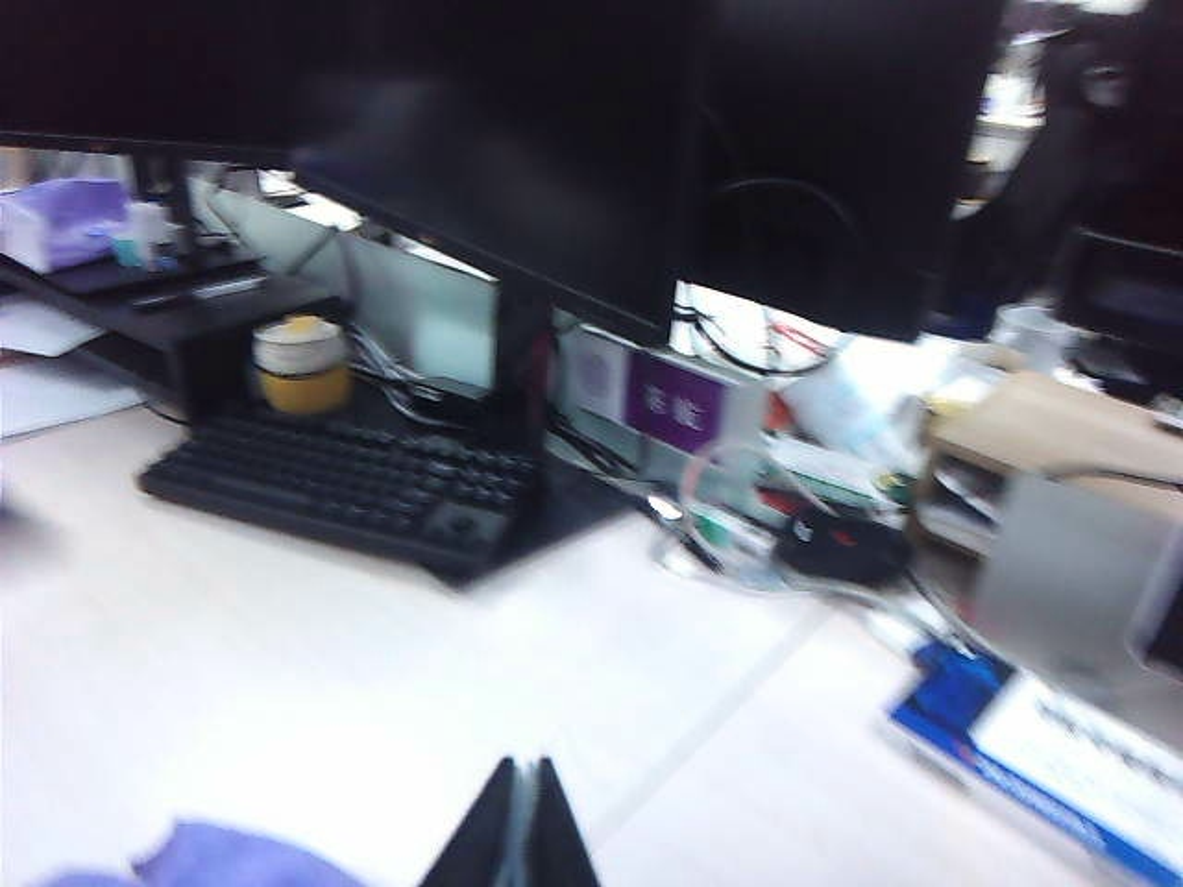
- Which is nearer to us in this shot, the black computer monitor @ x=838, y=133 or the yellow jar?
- the black computer monitor
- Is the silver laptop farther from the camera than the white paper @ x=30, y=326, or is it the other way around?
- the white paper
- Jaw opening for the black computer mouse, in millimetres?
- 56 mm
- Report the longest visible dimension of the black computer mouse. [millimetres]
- 102 mm
